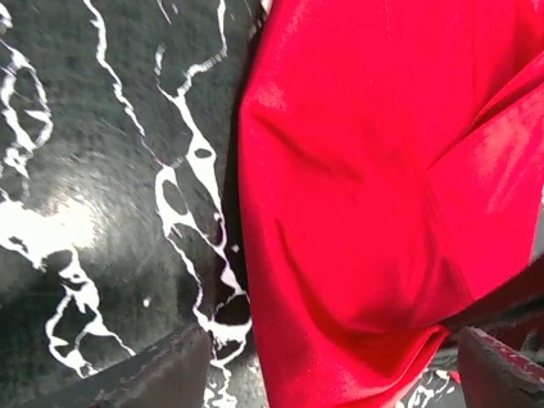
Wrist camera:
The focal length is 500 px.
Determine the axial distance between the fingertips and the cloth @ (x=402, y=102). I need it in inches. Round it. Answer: It's 5 in.
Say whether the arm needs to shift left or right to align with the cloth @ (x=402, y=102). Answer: Right!
